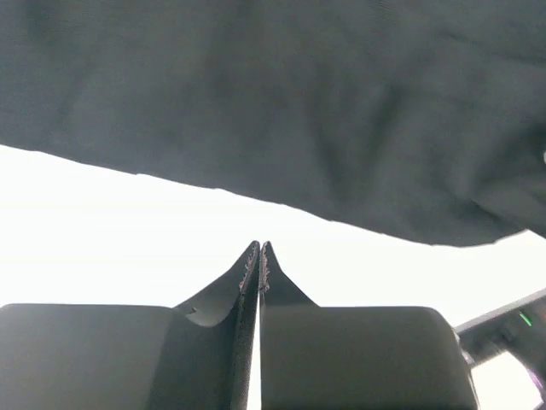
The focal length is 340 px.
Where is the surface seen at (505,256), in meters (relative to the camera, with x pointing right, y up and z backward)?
(0.271, -0.057, -0.387)

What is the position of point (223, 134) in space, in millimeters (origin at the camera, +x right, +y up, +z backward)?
(-28, 41, -189)

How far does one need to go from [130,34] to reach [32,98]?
0.191 ft

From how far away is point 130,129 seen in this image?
174 mm

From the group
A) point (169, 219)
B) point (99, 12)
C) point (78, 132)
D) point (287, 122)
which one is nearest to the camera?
point (99, 12)

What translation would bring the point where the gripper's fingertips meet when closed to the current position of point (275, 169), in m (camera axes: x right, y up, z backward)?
(0.008, 0.041, -0.062)

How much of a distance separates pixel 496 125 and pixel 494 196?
0.172 ft

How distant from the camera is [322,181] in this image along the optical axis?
8.95 inches

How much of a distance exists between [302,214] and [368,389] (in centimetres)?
23.2

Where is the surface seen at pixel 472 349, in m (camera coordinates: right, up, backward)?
(0.267, -0.189, -0.444)

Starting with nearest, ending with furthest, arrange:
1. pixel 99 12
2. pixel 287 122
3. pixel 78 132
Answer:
1. pixel 99 12
2. pixel 78 132
3. pixel 287 122

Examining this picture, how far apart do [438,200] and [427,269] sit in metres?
0.111

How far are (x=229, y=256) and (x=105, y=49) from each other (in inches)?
6.17

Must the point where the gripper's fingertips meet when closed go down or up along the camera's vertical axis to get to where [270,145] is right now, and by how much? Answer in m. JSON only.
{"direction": "up", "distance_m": 0.054}

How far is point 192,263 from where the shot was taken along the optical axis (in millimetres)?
247

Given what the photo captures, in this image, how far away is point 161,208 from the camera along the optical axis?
219 mm

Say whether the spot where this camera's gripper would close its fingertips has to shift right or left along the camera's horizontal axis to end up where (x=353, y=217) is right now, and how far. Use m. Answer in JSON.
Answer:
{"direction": "right", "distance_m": 0.069}

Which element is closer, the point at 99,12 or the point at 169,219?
the point at 99,12

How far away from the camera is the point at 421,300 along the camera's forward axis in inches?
14.06

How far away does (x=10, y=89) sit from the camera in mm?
157

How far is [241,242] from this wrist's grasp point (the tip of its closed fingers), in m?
0.106

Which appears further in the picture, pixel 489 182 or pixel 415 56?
pixel 489 182

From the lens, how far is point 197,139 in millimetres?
188

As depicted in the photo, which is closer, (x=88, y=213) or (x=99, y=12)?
(x=99, y=12)

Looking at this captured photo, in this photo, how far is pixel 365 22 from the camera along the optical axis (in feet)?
0.600

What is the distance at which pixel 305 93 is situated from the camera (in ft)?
0.630

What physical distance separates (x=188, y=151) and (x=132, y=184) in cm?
4.4
